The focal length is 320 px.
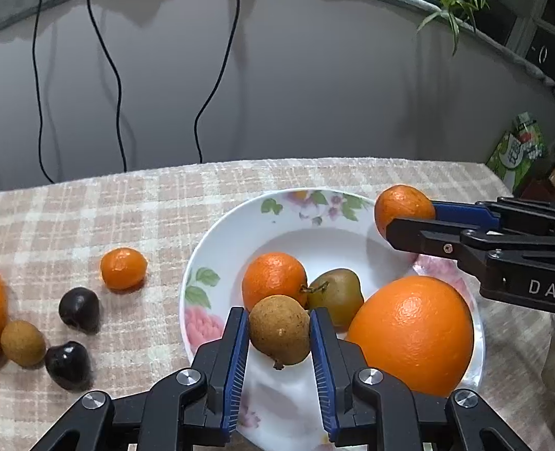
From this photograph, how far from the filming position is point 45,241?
0.593 feet

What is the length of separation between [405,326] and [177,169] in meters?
0.221

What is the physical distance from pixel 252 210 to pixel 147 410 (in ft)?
0.472

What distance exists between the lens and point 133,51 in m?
0.316

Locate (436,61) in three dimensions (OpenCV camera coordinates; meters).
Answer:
(0.281, -0.293, 0.457)

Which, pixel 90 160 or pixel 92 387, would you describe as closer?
pixel 92 387

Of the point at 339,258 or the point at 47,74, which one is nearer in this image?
the point at 339,258

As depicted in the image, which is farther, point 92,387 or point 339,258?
point 339,258

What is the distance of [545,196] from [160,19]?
881 millimetres

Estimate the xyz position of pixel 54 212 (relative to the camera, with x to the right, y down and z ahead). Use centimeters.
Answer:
(-17.1, -1.1, 20.0)

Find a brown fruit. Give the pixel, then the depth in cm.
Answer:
(23, 342), 11.7 cm

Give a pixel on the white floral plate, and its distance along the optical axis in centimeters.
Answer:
(229, 233), 18.2 centimeters

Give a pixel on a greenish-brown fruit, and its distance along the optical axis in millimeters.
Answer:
(337, 295), 164 millimeters

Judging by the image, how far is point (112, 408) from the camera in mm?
65

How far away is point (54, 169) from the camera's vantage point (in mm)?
382

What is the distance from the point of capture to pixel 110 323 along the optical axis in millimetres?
157

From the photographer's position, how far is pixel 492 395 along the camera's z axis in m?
0.158

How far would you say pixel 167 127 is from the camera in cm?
41.3

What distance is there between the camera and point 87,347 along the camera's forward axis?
14.3 centimetres

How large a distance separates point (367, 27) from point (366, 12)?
0.026 meters

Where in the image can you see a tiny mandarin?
[124, 268]
